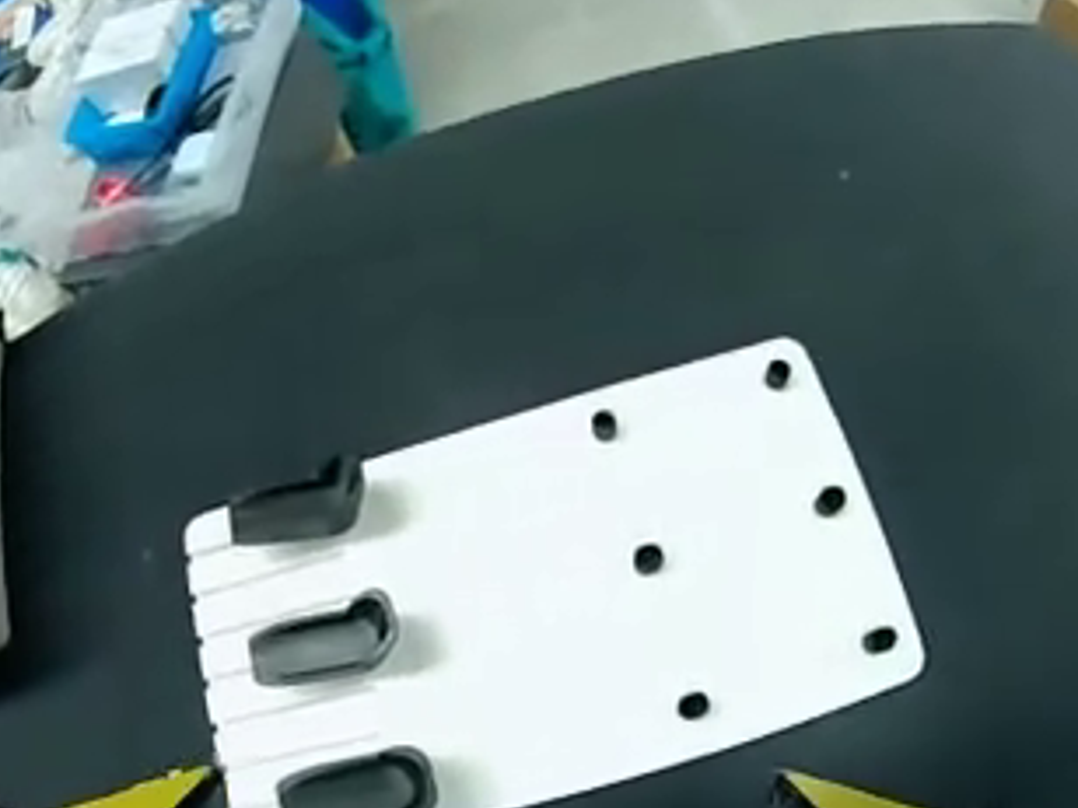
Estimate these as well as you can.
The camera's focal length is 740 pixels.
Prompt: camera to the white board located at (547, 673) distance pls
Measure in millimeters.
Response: 288 millimeters

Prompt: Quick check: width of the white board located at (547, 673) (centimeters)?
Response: 15.9 centimeters

